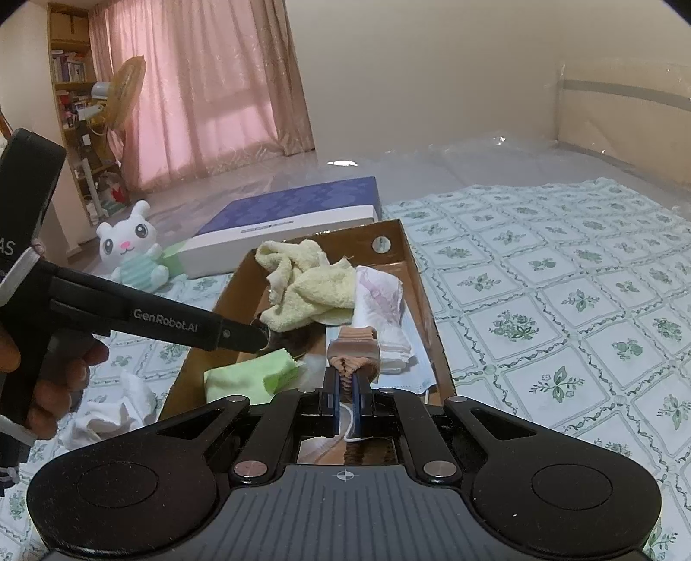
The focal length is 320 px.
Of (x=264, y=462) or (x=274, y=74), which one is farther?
(x=274, y=74)

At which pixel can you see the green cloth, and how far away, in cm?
(251,378), 29.1 cm

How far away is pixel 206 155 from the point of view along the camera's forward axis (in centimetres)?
183.4

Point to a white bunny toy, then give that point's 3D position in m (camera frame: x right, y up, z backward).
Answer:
(130, 250), at (-0.391, 0.089, -0.498)

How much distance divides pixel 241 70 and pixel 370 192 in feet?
5.71

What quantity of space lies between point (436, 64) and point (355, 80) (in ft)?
1.19

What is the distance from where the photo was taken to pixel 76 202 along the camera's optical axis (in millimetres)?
1364

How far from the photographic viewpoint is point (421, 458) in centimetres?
6.0

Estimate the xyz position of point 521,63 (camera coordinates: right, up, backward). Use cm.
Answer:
(82.9, 109.7, -103.5)

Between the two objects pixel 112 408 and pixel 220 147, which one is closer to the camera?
pixel 112 408

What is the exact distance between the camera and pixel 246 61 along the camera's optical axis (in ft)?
5.09

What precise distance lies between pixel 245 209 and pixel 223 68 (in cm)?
164.7

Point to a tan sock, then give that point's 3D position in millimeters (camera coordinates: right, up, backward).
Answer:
(354,345), at (6, -23, -159)

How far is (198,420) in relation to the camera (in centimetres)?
7.7

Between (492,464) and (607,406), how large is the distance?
243 millimetres

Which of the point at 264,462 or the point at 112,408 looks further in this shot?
the point at 112,408

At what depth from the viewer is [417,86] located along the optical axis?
3.643 ft

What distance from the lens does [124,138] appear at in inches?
65.39

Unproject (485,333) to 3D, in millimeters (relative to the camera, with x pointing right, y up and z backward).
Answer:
(143, -35, -304)

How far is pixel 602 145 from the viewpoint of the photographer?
937 mm
